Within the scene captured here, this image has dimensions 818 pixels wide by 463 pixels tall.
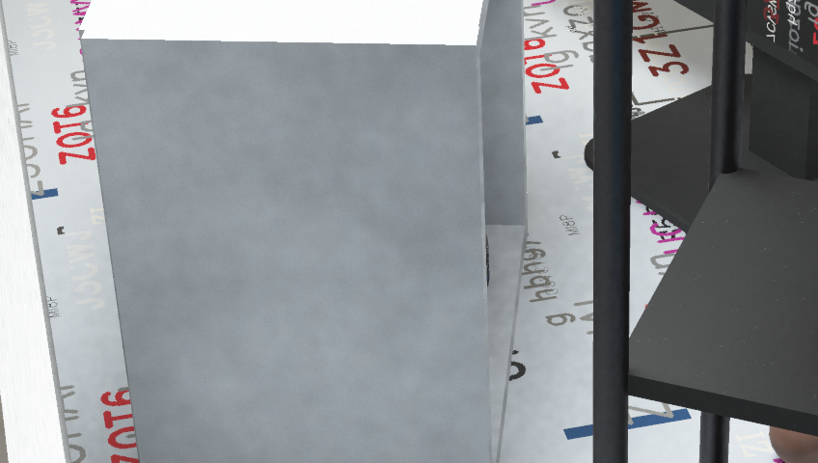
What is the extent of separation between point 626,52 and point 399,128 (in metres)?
0.231

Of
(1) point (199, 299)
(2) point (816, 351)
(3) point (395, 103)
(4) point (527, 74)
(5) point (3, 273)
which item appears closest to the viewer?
(5) point (3, 273)

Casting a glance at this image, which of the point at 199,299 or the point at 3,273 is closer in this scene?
the point at 3,273

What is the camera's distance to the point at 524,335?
1485mm

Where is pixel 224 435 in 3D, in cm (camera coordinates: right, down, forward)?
(-10.2, 11.2, 131.3)

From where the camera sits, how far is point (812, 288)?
1123 millimetres

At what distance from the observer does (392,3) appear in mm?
1194

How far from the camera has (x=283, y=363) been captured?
1.280 metres

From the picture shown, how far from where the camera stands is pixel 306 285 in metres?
1.249

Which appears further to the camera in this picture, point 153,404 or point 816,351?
point 153,404

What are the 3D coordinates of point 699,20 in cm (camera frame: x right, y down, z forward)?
(21.9, -15.9, 179.9)

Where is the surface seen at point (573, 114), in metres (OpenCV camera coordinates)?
(0.117, -0.083, 1.697)

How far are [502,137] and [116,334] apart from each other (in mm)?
274

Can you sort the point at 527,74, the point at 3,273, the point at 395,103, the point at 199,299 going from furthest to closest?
the point at 527,74
the point at 199,299
the point at 395,103
the point at 3,273

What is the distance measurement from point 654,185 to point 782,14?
0.149m

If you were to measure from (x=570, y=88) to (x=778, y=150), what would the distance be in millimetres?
187

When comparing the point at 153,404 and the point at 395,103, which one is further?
the point at 153,404

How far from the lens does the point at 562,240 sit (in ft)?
5.144

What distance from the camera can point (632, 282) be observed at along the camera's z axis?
1526 mm

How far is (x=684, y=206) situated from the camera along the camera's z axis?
1.577 meters

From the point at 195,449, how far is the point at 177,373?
2.10 inches

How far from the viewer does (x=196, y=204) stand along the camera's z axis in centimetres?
122.7

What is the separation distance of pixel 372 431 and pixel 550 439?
144 millimetres
